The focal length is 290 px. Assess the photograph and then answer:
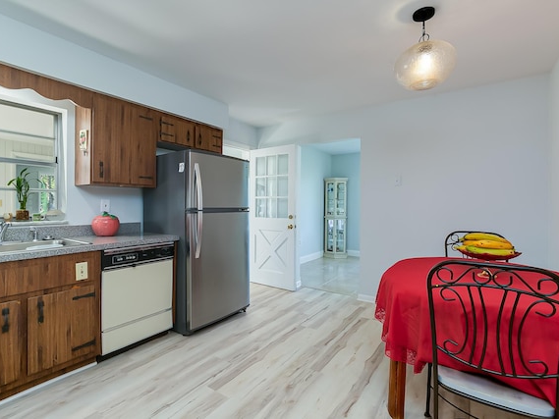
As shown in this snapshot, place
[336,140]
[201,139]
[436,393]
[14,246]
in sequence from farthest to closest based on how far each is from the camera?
[336,140]
[201,139]
[14,246]
[436,393]

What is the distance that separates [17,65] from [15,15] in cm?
30

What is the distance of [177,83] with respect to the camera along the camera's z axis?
293cm

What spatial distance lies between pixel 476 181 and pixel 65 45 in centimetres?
382

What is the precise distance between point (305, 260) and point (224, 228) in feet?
10.8

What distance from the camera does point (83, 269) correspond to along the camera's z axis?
198 centimetres

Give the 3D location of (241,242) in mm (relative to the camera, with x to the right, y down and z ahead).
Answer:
(-408, 352, 3063)

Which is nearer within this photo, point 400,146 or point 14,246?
point 14,246

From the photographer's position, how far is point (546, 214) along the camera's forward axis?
109 inches

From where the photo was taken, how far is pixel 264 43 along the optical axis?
219 centimetres

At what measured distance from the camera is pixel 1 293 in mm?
1609

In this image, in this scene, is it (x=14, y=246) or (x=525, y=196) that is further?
(x=525, y=196)

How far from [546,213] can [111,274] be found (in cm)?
377

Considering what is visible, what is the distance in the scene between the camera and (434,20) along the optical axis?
1.93 metres

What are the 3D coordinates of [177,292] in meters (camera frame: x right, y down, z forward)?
(-0.93, 0.76, 2.63)

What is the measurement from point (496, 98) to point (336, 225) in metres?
3.95

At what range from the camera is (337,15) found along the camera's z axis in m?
1.86

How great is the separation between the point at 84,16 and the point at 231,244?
209cm

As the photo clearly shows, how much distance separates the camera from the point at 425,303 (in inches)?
53.1

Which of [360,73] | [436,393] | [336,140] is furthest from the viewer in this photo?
[336,140]

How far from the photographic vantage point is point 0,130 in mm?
2136

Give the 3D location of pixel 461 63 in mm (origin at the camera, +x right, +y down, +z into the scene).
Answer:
(1533, -1239, 2537)

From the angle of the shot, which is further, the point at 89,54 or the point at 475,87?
the point at 475,87
